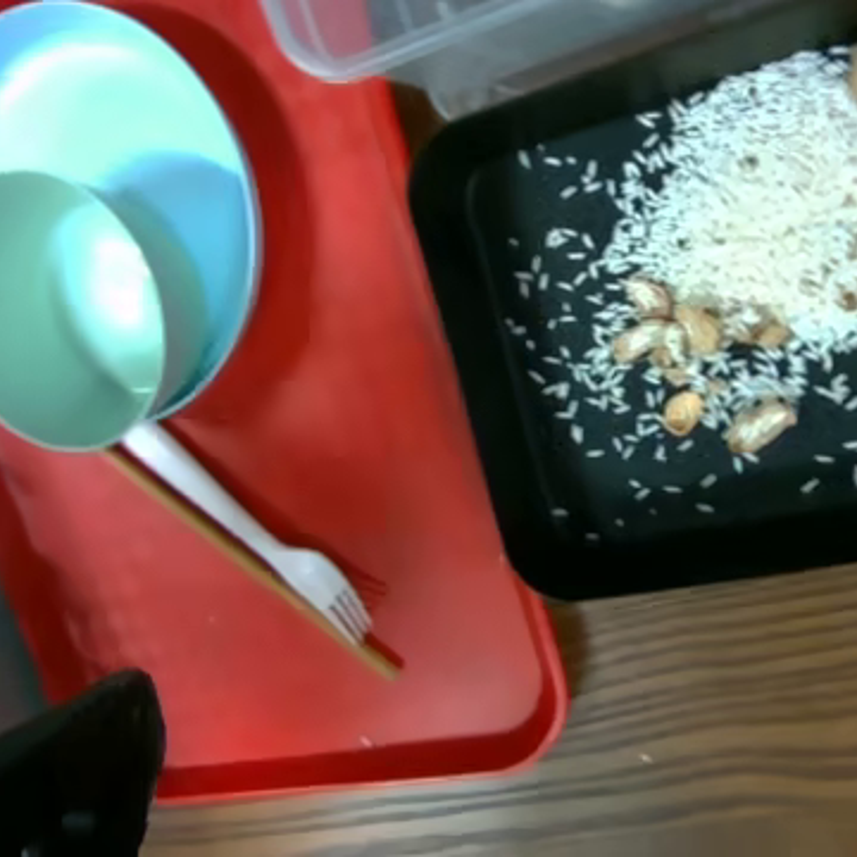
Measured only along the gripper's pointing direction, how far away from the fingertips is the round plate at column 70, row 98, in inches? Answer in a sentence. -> The remaining forward travel before the fingers are even with the round plate at column 70, row 98 is 12 inches.
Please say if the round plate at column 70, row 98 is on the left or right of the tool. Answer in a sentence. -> To center on the round plate at column 70, row 98, the arm must translate left.
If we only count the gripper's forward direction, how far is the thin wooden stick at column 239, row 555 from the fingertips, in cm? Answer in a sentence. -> The forward offset of the thin wooden stick at column 239, row 555 from the gripper's fingertips along the gripper's axis is 25 centimeters.
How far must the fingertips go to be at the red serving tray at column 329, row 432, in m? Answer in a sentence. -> Right now, the red serving tray at column 329, row 432 is 0.28 meters from the gripper tips.
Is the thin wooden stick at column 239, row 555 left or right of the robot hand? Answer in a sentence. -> Horizontally, the thin wooden stick at column 239, row 555 is offset from the gripper to the left.
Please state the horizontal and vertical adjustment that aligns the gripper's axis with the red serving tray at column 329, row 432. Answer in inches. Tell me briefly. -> Move 4 inches left and 3 inches down.
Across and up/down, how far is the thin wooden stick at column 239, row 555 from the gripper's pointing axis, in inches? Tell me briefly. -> Move the gripper 6 inches left and 6 inches down.
